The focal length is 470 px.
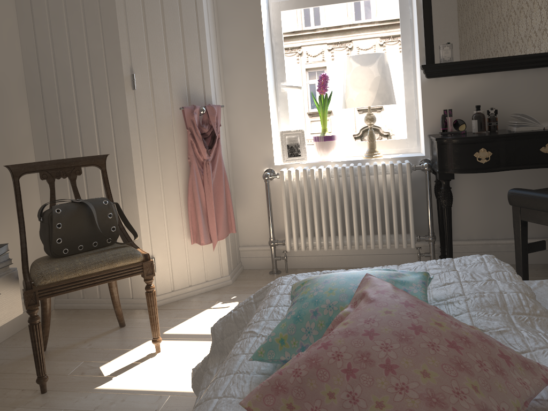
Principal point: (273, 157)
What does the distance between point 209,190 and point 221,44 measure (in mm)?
990

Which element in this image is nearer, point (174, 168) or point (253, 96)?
point (174, 168)

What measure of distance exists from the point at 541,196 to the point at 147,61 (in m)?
2.07

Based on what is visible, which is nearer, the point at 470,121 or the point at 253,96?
the point at 470,121

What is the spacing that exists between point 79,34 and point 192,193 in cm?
107

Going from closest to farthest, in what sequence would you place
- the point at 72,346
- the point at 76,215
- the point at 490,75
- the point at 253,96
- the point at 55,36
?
the point at 76,215
the point at 72,346
the point at 55,36
the point at 490,75
the point at 253,96

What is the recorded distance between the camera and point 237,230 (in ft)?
10.4

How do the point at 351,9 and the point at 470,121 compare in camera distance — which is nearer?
the point at 470,121

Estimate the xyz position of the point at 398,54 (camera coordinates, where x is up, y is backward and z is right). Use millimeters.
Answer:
(686, -3124, 827)

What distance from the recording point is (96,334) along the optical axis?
2376 mm

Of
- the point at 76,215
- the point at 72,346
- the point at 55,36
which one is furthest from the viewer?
the point at 55,36

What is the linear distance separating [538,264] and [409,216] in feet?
2.69

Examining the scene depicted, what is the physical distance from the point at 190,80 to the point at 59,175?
0.90 m

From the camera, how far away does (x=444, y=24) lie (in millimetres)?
2809

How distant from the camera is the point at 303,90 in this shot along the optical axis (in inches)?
129

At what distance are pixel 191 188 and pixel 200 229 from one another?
240 mm

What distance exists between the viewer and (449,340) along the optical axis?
0.72 meters

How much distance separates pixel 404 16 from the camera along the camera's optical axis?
3.08m

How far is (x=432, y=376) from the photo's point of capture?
0.66 m

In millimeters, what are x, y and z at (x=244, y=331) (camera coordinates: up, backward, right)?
(-429, -1167, -72)

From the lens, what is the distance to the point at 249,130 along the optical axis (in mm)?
3116

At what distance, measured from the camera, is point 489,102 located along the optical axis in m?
2.81

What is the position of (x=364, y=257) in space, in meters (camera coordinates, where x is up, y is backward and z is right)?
(-0.64, -3.03, 0.58)
